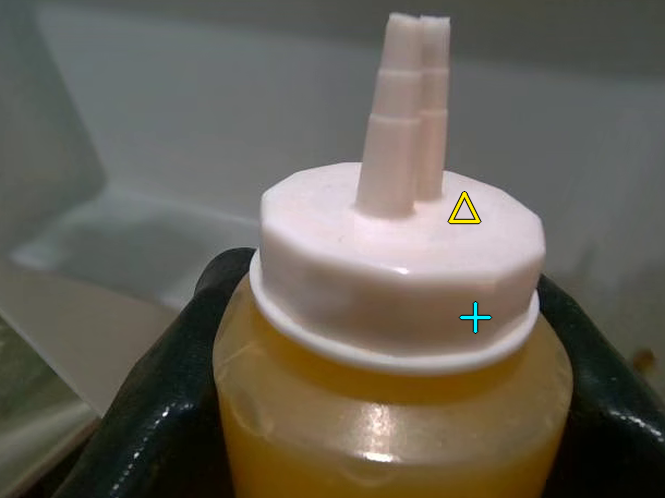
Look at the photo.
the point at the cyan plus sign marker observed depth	5.4 cm
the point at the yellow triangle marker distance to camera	6.4 cm
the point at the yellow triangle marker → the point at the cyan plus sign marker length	1.8 cm
